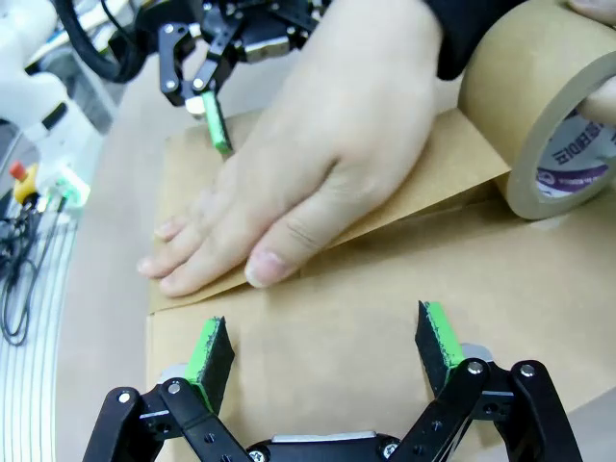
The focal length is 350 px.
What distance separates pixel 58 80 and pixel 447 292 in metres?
0.62

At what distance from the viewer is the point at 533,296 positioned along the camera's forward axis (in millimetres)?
138

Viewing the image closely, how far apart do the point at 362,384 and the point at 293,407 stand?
3.0 cm

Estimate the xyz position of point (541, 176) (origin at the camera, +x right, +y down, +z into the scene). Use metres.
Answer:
(0.144, -0.038, 0.181)

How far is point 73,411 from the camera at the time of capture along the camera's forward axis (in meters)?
0.25

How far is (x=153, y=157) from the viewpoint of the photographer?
404mm

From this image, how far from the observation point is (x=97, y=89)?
1415mm

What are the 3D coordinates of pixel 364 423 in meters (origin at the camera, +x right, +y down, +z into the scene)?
(0.022, 0.073, 0.123)

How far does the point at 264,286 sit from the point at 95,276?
10.14 inches

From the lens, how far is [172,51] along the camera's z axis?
0.698 feet

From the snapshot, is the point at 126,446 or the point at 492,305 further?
the point at 492,305

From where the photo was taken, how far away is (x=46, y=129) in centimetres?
43.8

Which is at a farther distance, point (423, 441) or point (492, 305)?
point (492, 305)

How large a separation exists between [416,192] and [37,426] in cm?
60.7

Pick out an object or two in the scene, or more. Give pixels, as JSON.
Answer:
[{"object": "roll", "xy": [549, 115]}]

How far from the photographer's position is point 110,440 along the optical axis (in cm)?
7.5

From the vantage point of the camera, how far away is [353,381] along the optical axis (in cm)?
13.3
